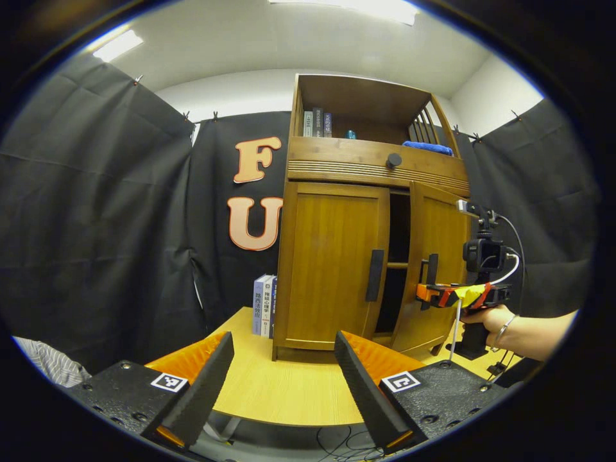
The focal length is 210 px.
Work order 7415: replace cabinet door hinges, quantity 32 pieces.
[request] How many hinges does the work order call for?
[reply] The work order calls for 32 pieces.
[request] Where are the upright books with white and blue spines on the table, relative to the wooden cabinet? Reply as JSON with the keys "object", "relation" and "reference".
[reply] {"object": "books", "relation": "next to", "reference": "wooden cabinet"}
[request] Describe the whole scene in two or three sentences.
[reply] A wooden cabinet with an open shelf on top stands on a yellow table in a room hung with black curtains, and its right door is partly open. On the right, a person's hand holds a gripper device up to that door. Gripper jaws with orange parts and black-and-white markers show at the bottom of the view, and the letters F and U hang on the curtain.
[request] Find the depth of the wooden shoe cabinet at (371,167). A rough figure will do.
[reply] 522 mm
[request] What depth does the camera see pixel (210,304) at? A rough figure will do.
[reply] 1097 mm
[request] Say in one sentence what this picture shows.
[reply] A person's hand holds a gripper device at the partly open door of a wooden cabinet standing on a yellow table.
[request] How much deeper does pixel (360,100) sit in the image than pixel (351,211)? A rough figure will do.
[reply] 226 mm
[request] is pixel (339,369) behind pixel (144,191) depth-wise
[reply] no
